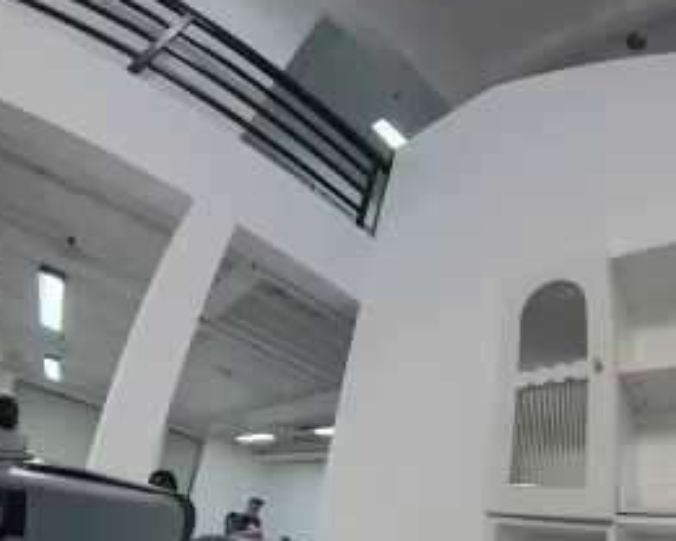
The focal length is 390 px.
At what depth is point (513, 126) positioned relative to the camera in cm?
201.9

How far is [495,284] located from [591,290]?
1.960ft

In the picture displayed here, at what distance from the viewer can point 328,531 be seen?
1360 millimetres

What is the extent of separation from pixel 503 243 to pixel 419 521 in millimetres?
1118

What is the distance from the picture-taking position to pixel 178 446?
5913mm

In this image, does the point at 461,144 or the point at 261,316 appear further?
the point at 261,316

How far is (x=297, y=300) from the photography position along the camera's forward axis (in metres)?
2.50

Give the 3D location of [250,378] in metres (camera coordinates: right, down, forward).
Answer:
(-0.863, 1.000, 3.727)

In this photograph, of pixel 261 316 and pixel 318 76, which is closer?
pixel 261 316

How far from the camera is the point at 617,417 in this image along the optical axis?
0.63 meters

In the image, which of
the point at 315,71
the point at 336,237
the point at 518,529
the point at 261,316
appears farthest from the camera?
the point at 315,71

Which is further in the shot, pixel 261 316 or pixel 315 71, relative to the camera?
pixel 315 71

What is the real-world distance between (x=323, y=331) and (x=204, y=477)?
15.146ft

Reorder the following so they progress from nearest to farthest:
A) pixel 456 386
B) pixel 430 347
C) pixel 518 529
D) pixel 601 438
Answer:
pixel 601 438, pixel 518 529, pixel 456 386, pixel 430 347

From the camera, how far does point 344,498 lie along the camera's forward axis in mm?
1405

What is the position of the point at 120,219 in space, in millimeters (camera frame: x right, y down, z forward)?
(-1264, -355, 2334)

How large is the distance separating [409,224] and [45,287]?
237.7 cm

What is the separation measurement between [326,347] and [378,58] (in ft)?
8.21

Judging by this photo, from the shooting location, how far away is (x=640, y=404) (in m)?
0.75

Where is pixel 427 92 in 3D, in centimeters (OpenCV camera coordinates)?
(75.5, -164.2, 364.4)

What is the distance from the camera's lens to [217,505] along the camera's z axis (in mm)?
5427

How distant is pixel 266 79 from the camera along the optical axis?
8.647 feet

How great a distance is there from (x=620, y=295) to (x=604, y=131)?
0.98 metres
